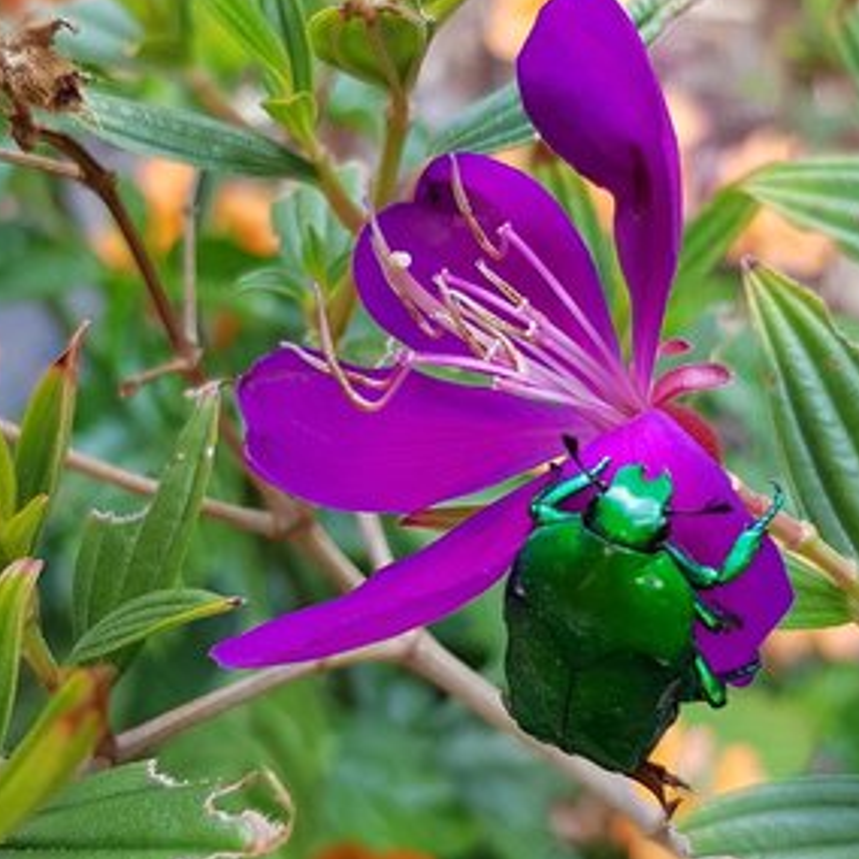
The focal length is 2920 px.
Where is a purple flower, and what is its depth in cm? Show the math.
Pixel: (506, 355)
Opposite edges: (397, 633), (633, 28)
Span in pixels = √((633 - 397)² + (633 - 28)²) = 649 px
Real span ≈ 5.3 cm
Depth = focal length · real span / span in pixels = 2920 · 5.3 / 649 = 23.8 cm
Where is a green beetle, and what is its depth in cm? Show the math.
Pixel: (615, 618)
Opposite edges: (597, 763), (636, 467)
Span in pixels = √((636 - 597)² + (763 - 467)²) = 299 px
Real span ≈ 2.3 cm
Depth = focal length · real span / span in pixels = 2920 · 2.3 / 299 = 22.5 cm
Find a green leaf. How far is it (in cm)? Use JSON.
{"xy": [854, 446], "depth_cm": 24.9}
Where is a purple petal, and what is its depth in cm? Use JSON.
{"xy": [609, 134], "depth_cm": 23.5}
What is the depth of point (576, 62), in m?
0.230
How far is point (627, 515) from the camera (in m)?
0.225
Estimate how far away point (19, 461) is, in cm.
24.1
